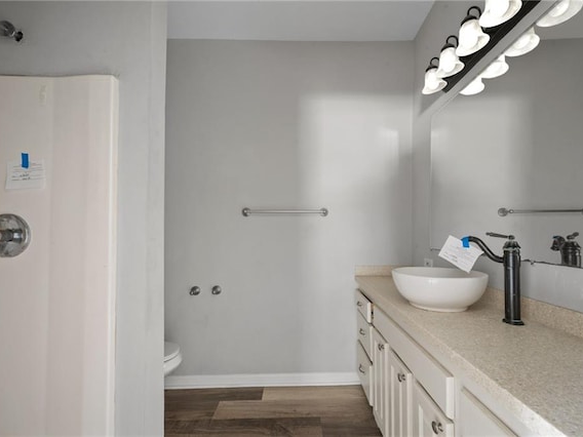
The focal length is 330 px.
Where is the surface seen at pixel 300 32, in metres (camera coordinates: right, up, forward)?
(0.06, 1.26, 2.26)

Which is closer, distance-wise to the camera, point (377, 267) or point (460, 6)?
point (460, 6)

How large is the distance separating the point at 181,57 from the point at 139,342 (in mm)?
1961

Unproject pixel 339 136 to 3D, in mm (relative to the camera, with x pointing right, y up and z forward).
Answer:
(338, 575, 2339)

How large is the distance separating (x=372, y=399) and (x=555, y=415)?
4.47 ft

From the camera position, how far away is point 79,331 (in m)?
1.14

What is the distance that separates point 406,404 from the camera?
1.22m

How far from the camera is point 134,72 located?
3.87 ft

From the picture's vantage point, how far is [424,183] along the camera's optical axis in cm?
215

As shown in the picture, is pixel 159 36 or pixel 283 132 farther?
pixel 283 132

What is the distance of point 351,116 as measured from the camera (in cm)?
234

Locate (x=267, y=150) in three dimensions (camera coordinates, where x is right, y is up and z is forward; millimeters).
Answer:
(-167, 477, 2338)

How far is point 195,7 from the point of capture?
2053 millimetres

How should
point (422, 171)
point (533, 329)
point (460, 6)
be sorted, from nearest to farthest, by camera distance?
point (533, 329) < point (460, 6) < point (422, 171)

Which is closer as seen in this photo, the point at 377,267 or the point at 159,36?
the point at 159,36

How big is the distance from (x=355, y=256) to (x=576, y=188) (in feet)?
4.72

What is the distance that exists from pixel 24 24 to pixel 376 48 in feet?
6.54

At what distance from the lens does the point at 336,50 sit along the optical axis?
2353 mm

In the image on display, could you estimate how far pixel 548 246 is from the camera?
3.71 ft

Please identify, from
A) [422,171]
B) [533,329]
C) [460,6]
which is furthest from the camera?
[422,171]

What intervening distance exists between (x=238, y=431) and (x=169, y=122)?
1.96 metres

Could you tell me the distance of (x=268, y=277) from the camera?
2.34 metres

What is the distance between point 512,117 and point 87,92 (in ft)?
5.13
